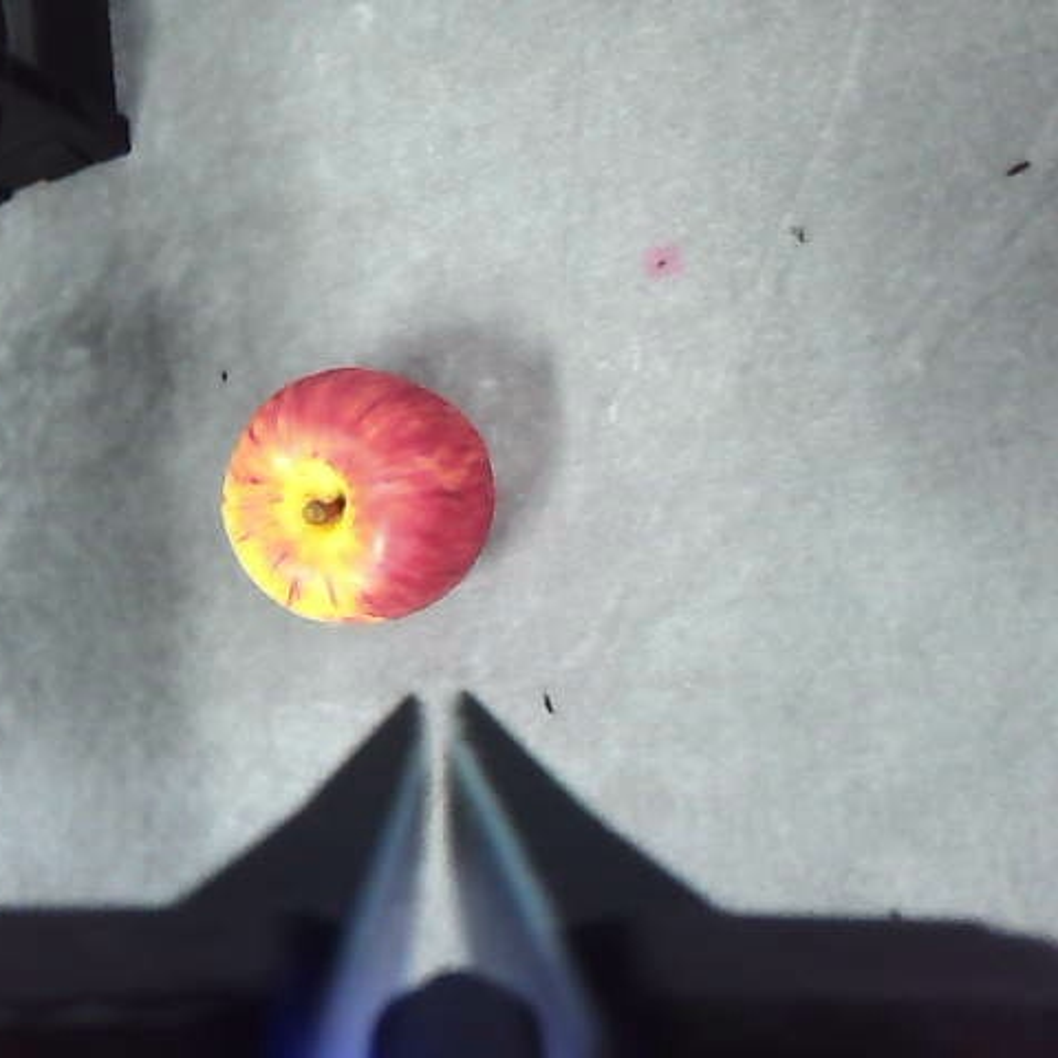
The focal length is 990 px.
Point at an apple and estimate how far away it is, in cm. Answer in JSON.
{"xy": [360, 479], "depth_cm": 25.7}
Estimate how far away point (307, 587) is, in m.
0.267
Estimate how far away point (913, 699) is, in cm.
25.3
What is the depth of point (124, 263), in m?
0.385
